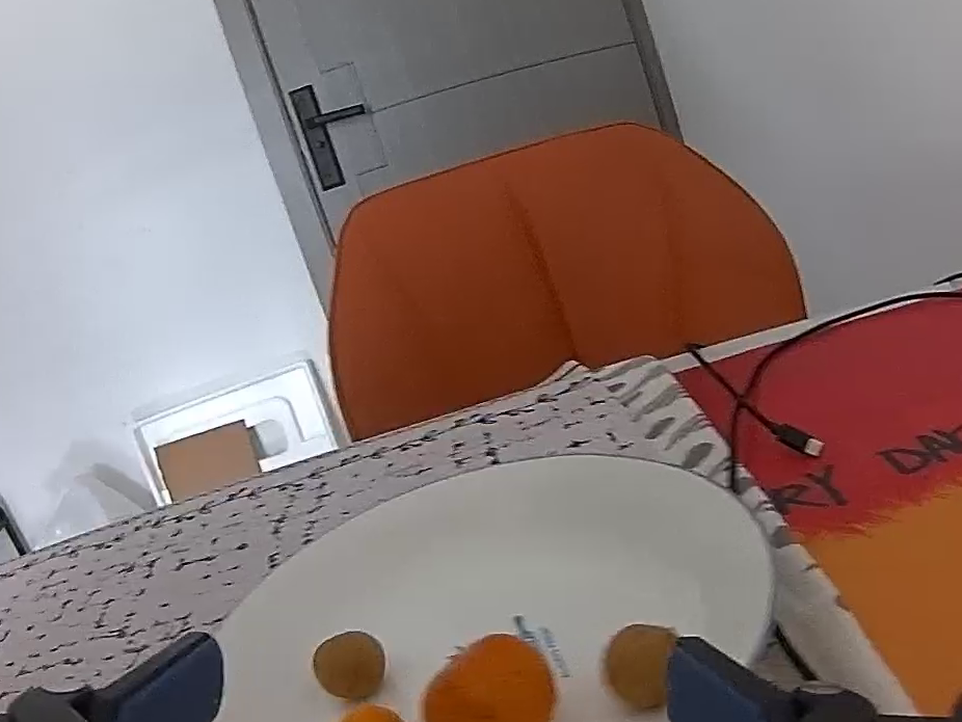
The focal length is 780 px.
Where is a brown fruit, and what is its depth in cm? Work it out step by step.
Position in the image: (351, 661)
Edge pixels: (313, 665), (384, 665)
Apparent size = 384 - 313 = 71 px
Physical size ≈ 2.7 cm
Depth = focal length * physical size / apparent size = 780 * 2.7 / 71 = 29.7 cm
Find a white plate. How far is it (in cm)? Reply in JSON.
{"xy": [564, 553], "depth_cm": 31.7}
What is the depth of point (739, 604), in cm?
22.4
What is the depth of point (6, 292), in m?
1.670
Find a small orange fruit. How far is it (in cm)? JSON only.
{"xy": [489, 707], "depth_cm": 22.1}
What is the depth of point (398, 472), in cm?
46.9
